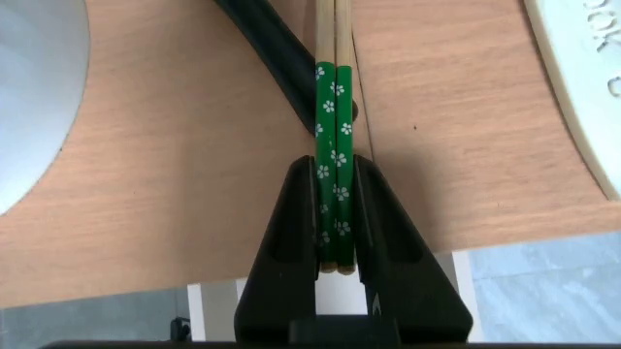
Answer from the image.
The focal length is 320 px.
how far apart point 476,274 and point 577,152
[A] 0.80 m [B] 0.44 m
[A]

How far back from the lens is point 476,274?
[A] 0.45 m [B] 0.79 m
[B]

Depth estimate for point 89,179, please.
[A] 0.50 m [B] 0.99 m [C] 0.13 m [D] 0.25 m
[C]

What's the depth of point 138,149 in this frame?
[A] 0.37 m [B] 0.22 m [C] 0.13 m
[C]

